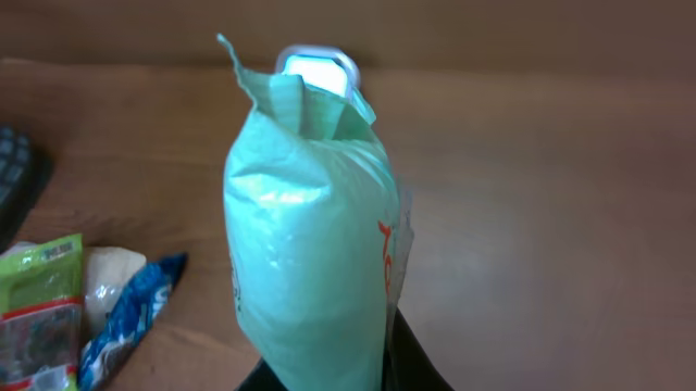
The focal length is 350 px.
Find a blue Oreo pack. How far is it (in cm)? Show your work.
Pixel: (146, 292)
Edge pixels: (113, 309), (146, 331)
Apparent span = √((146 − 113)² + (331 − 309)²) = 40 px
Actual span ≈ 4.4 cm
Distance = focal length × actual span ÷ apparent span = 350 × 4.4 ÷ 40 = 38.5 cm
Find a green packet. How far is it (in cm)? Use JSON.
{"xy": [39, 270], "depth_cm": 41.2}
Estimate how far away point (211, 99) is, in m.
0.53
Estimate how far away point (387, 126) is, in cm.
44.8
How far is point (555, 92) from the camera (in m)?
0.42
